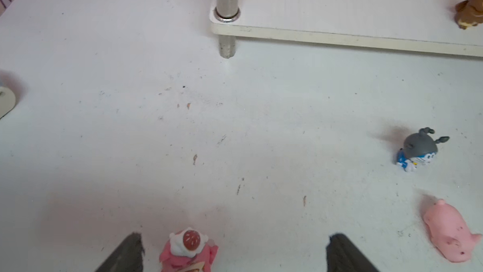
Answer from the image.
A vertical line starts at the photo's centre and slides sideways. To reach a side edge without ever crossing the pink pig, which way should it slide, left or right? -> left
To get the brown figurine near <476, 9> more centred, should the arm rotate the camera a bit right? -> yes
Which side of the pink-and-white figurine near <188, 255>, left or right from the camera's view, is farther from the pink pig for a hand to reach in? -> left
Going by the picture, should the grey figurine near <417, 153> be shifted right or left to make it more off-centre? -> right
Which direction, left or right from the camera's perspective, does the pink-and-white figurine near <188, 255> travel if someone pushes it directly toward the brown figurine near <476, 9>? -> right
Which half of a non-mirrored copy of this photo contains the grey figurine near <417, 153>, right or left? -> right
